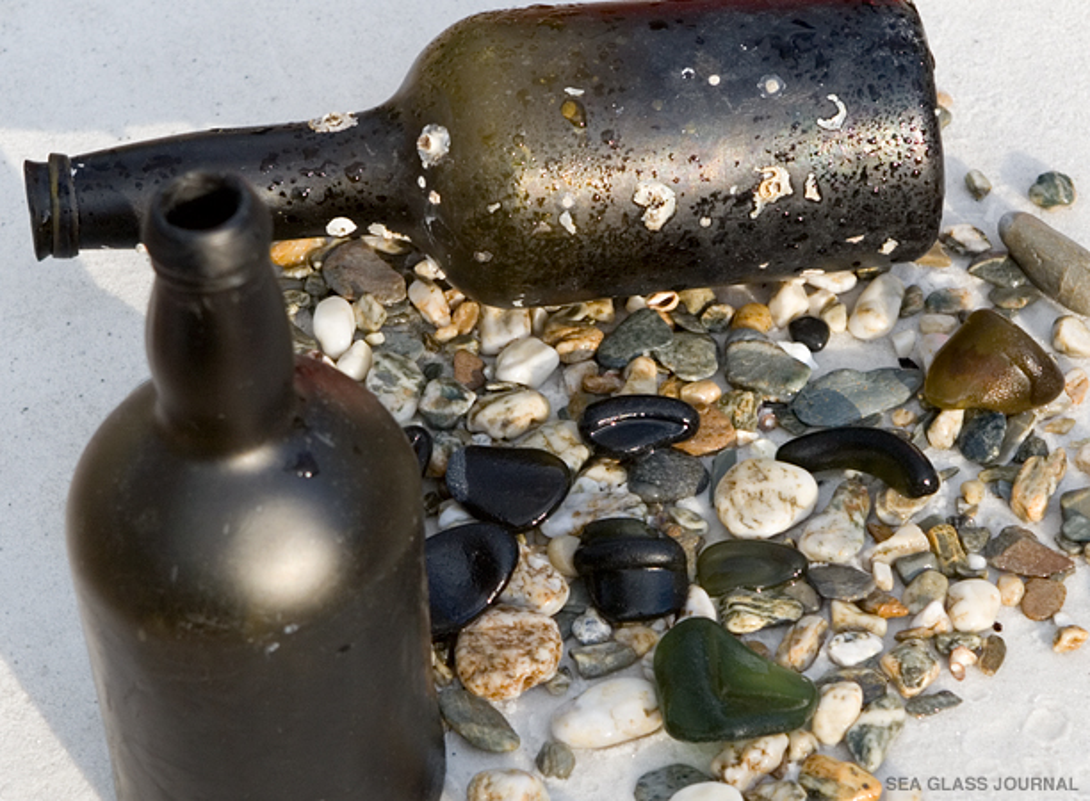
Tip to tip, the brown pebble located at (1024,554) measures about 0.9 in.
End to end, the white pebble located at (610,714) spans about 1.1 in.
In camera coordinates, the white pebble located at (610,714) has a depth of 21.3 in.
